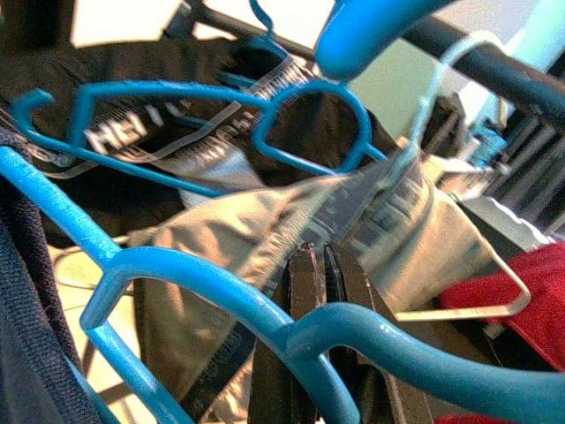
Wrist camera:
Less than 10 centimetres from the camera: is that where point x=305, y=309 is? Yes.
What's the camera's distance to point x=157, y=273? 8.5 centimetres.
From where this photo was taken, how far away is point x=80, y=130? 23.8 centimetres.
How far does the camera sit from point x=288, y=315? 6.9 centimetres.
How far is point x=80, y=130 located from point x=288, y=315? 23.0 centimetres.
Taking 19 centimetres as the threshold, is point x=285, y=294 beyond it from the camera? No.
